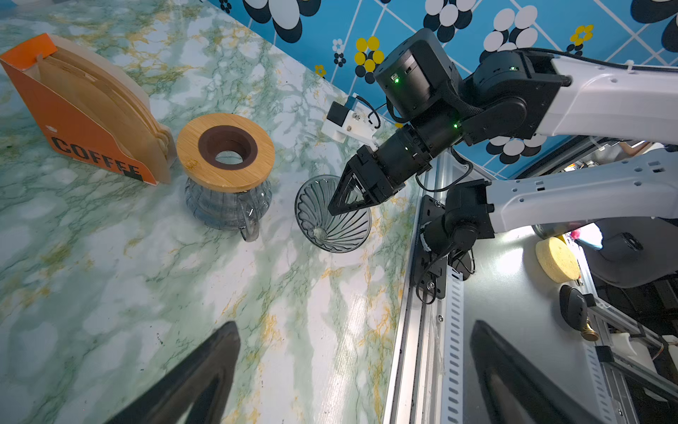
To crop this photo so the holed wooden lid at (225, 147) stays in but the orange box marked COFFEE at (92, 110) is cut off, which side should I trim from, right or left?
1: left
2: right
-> 1
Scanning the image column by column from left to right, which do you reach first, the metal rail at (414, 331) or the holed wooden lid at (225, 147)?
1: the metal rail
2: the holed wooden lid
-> 2
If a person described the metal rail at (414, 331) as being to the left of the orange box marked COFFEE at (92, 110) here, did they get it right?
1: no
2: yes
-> 1
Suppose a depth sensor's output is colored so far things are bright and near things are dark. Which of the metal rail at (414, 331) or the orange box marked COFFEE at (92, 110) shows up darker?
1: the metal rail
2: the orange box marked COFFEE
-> 2
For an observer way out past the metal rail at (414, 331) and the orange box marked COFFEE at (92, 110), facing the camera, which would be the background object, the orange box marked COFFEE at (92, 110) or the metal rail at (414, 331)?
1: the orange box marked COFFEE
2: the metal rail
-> 1
